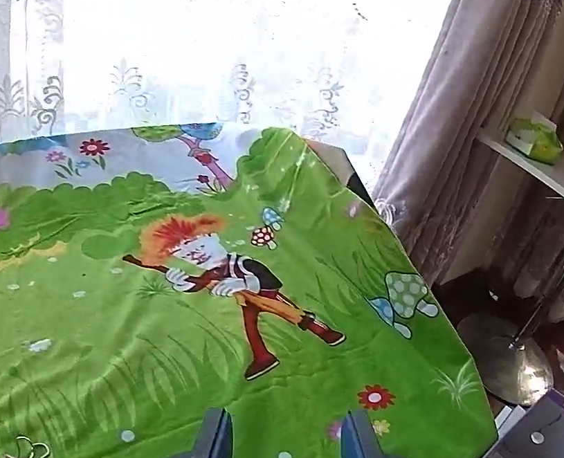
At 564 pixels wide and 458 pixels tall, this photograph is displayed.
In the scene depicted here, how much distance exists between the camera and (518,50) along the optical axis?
847 millimetres

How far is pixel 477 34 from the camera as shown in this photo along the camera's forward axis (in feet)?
2.616

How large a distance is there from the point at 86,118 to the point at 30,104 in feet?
0.322

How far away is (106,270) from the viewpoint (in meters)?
0.426

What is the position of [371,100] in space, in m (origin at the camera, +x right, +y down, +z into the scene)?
(0.207, -0.307, 0.962)

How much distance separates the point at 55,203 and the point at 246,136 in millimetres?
286

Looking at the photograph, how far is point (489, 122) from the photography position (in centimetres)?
97.0

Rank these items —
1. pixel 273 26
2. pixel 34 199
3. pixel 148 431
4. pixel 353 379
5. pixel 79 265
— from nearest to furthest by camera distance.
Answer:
pixel 148 431
pixel 353 379
pixel 79 265
pixel 34 199
pixel 273 26

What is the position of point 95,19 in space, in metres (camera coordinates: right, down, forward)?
(-0.281, -0.336, 0.560)

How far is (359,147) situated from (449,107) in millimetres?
251

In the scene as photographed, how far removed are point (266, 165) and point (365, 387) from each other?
0.334 m

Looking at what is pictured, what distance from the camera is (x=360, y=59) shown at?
885 mm

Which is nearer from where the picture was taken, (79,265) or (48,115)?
(79,265)

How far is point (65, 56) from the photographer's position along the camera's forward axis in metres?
0.557

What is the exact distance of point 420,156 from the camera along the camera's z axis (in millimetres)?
970

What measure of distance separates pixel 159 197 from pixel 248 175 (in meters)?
0.124

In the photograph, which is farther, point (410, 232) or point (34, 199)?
point (410, 232)

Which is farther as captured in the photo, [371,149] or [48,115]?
[371,149]

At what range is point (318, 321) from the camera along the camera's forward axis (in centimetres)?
42.1

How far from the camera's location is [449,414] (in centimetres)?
34.4

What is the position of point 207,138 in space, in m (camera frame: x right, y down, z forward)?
(-0.119, -0.148, 0.676)

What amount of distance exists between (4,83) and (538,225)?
5.515ft

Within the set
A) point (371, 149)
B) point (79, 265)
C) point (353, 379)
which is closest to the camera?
point (353, 379)
